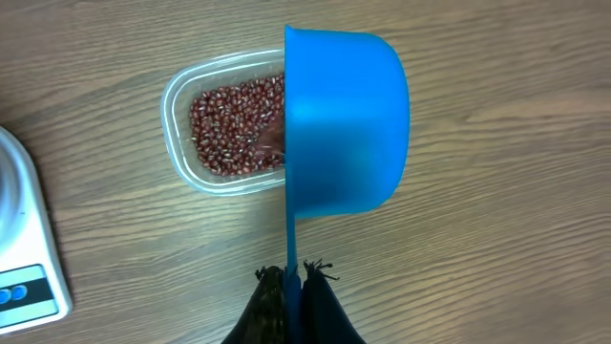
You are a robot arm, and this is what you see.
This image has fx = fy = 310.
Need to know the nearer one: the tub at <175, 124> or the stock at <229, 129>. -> the tub
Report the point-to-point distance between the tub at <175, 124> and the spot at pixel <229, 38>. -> 0.129m
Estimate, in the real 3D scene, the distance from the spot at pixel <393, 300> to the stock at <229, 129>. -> 0.275m
